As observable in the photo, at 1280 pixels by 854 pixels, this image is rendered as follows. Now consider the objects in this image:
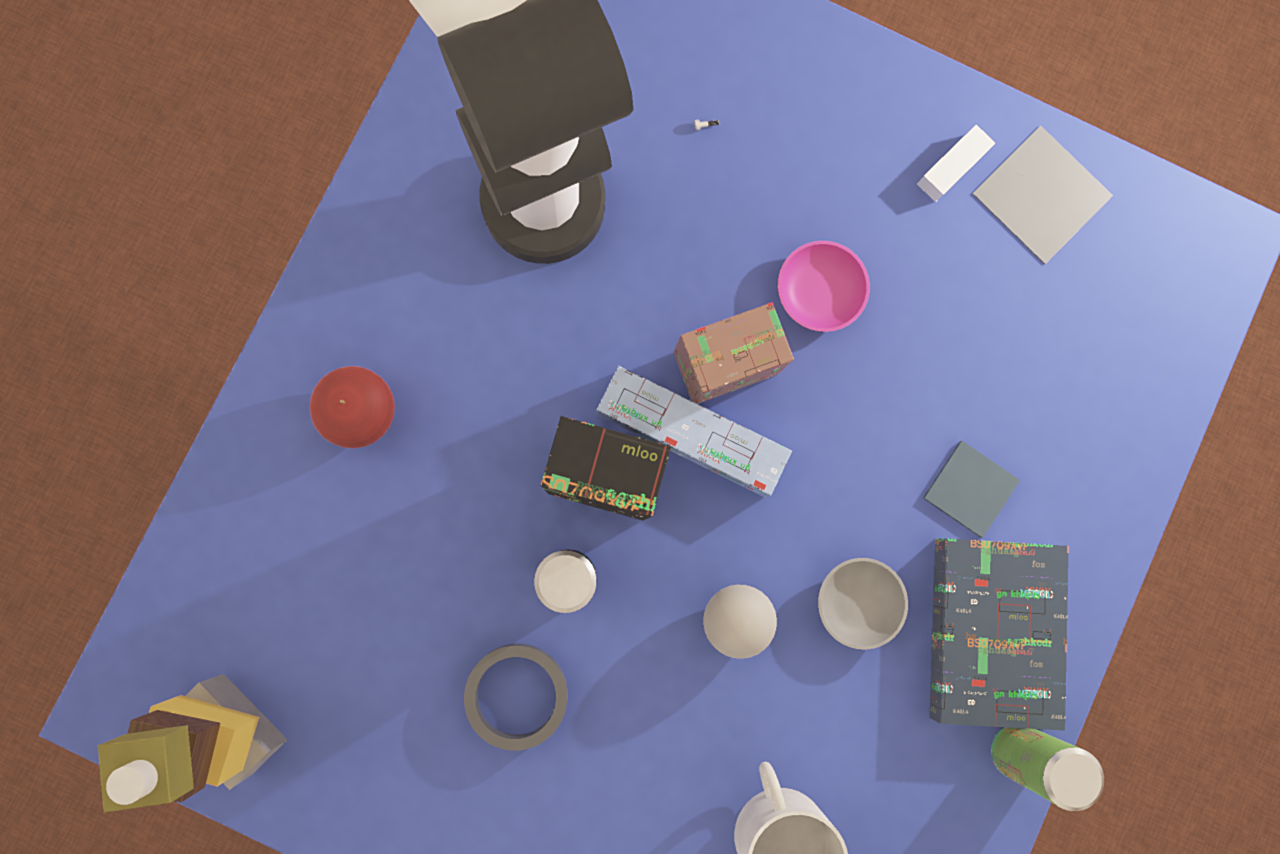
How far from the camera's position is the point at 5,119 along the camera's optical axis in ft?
6.64

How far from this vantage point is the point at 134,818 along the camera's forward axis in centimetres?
190.8

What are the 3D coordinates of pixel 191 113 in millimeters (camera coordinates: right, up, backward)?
(-831, 581, -2040)

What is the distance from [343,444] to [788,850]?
0.57 meters

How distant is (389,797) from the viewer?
1.05 meters

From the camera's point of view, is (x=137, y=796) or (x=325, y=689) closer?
(x=137, y=796)

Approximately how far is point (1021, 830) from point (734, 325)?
56.4cm

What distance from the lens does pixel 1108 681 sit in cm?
200.2

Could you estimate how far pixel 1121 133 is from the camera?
6.924 ft

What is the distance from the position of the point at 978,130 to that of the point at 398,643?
0.77 meters

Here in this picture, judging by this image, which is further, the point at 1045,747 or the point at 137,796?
the point at 1045,747

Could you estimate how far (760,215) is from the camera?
3.676 ft

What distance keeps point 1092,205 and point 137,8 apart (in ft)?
5.80

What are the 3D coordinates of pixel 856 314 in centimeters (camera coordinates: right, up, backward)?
(21.4, 11.1, -109.1)

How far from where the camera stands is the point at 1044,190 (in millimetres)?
1133

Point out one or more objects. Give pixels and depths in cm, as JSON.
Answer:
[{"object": "can", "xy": [565, 581], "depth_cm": 94.2}, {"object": "tile", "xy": [971, 489], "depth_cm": 109.3}]

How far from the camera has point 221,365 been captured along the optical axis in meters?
2.00

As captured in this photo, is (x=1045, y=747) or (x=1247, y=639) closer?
(x=1045, y=747)
